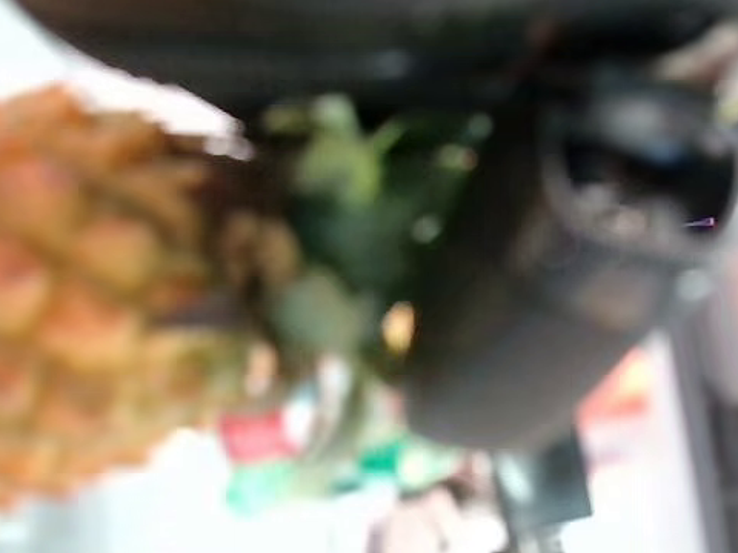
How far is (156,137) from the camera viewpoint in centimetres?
11.9

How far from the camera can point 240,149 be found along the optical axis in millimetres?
121

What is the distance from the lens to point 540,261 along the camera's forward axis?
6.8cm

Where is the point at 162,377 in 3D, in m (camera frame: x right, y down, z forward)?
(-0.049, 0.024, 0.115)

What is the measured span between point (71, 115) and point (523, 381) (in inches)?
4.87

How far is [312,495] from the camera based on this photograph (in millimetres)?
137

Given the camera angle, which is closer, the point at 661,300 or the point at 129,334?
the point at 661,300

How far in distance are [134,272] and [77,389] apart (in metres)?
0.029

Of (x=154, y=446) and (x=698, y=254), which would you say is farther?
(x=154, y=446)

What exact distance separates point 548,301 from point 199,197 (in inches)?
3.36

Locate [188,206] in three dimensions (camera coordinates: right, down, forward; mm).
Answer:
(-43, -17, 114)

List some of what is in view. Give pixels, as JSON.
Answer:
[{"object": "pineapple", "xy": [19, 331]}]

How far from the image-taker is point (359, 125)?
9.1 cm

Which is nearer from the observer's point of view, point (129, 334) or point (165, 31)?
point (165, 31)

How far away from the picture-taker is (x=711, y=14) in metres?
0.043

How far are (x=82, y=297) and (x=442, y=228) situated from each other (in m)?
0.081

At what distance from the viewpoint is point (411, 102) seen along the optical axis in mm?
67

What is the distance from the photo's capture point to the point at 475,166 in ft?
0.197
